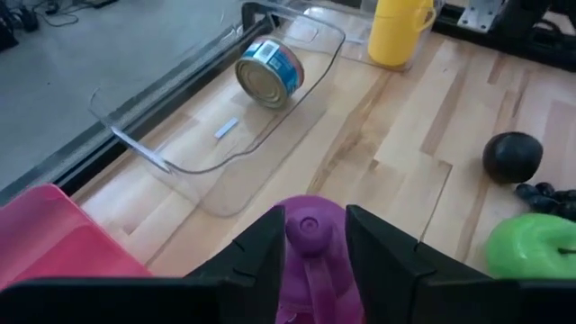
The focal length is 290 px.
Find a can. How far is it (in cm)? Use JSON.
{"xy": [268, 66], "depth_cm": 34.5}
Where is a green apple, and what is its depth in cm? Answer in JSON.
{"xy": [531, 243], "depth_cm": 23.4}
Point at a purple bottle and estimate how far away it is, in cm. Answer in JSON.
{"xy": [319, 291], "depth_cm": 10.4}
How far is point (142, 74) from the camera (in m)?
1.825
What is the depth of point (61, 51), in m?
1.977
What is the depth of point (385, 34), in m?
0.423
